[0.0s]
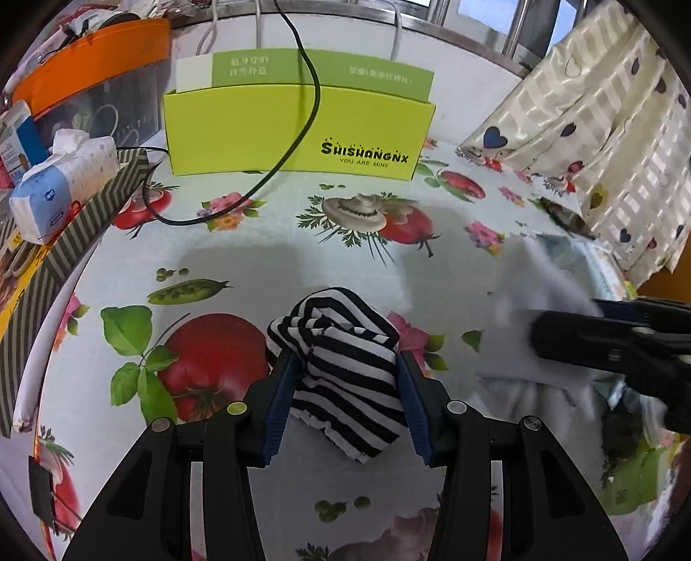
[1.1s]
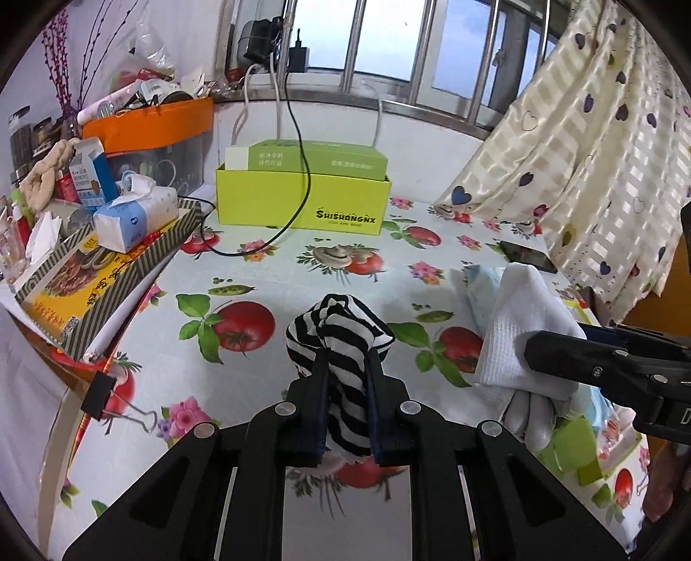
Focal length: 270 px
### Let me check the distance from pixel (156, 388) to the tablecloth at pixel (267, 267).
20.2 centimeters

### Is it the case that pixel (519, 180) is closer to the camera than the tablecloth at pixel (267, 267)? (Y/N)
N

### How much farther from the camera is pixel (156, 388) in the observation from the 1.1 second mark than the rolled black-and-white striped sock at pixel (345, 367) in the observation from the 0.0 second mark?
7.7 centimeters

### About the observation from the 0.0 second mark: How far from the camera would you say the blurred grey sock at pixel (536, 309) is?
8.4 centimeters

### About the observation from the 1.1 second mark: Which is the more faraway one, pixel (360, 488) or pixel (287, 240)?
pixel (287, 240)

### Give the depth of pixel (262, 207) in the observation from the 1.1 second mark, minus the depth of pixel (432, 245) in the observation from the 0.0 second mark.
17.3 centimeters

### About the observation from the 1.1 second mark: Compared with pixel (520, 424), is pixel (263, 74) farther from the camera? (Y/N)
Y

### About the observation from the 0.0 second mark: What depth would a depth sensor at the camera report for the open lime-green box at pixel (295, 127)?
21.4 centimeters

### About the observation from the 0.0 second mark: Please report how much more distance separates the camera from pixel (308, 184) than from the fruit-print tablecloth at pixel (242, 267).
7.4 centimeters

